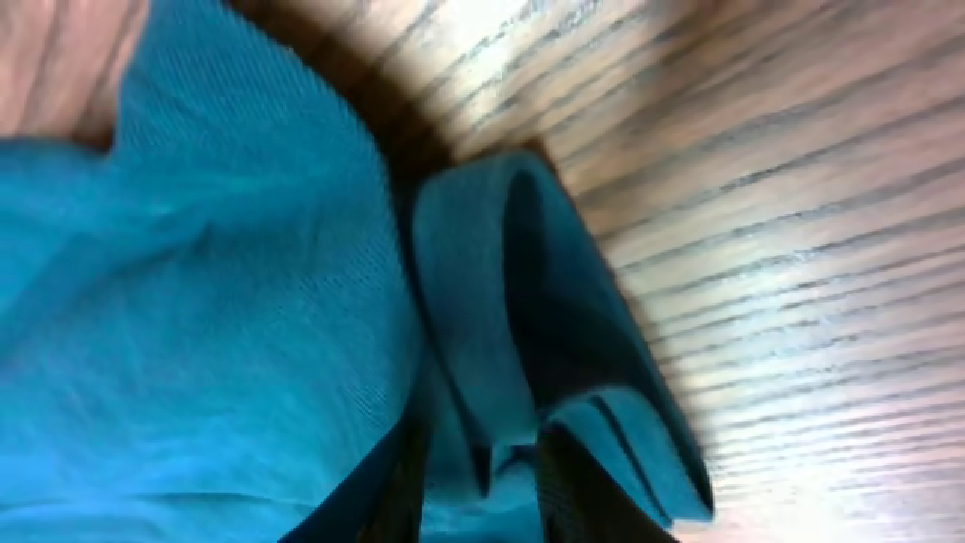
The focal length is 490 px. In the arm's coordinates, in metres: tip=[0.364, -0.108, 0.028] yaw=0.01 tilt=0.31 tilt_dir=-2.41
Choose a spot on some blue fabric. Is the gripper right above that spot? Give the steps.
Blue fabric: at (229, 338)
Where the gripper would land: (485, 418)
Offset right in the picture ≈ -0.071 m
Offset up in the picture ≈ -0.006 m, ignoring height (the point only appears above the landing spot because of the viewpoint)
Picture right, in the arm's axes = (cos(yaw), sin(yaw)) = (cos(0.01), sin(0.01)) = (1.000, 0.010)
Picture up, in the arm's axes = (-sin(yaw), cos(yaw)) = (-0.010, 1.000)
Move = offset right × picture right + offset up × picture up = -0.071 × (1.000, 0.010) + (-0.006) × (-0.010, 1.000) = (-0.071, -0.007) m
Goal = tip + move = (0.364, -0.108) + (-0.071, -0.007) = (0.293, -0.115) m
Distance to move = √((-0.071)² + (-0.007)²) = 0.071 m
Lined up (within 0.02 m)? 0.071 ≥ 0.02, so no
